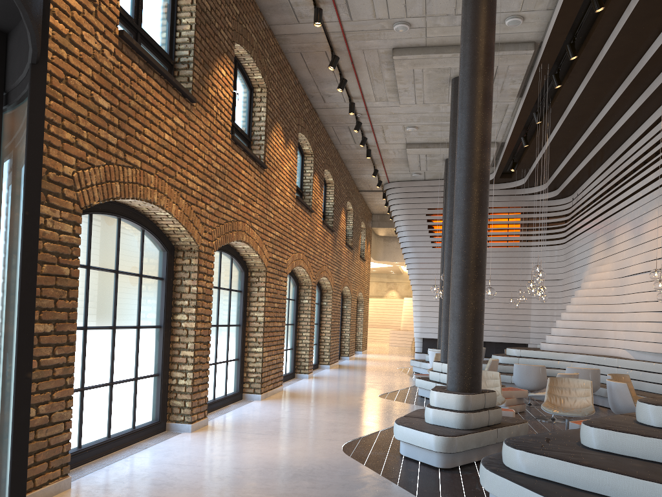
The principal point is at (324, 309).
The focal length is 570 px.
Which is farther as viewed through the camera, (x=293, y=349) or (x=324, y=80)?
(x=293, y=349)

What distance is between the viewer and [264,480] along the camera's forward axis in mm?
4994

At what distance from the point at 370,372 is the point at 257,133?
814cm

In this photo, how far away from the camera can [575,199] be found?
16.5m

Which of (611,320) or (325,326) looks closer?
(611,320)

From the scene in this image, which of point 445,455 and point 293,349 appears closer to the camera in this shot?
point 445,455

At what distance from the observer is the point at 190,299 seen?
6.89 m

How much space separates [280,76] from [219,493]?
7.80m

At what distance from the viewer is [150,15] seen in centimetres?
609

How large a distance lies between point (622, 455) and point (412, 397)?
6936mm

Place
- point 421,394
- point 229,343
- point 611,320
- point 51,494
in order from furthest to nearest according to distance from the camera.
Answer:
point 611,320 > point 421,394 > point 229,343 > point 51,494

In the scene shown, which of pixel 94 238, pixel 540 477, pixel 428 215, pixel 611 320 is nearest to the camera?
pixel 540 477

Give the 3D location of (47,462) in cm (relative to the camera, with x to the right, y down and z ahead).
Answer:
(-209, 115, 430)

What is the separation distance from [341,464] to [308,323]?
25.8 ft

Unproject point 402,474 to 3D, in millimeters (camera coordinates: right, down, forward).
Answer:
(743, 1557, 5423)

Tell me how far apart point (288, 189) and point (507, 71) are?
14.7 feet

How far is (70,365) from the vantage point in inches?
178

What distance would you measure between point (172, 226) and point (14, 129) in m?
3.77

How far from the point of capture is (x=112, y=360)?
576 cm

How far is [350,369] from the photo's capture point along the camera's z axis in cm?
1615

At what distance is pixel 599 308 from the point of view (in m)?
12.2

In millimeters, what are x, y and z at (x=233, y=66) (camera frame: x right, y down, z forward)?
(-1235, -3311, 7765)

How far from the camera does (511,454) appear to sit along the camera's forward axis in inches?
167
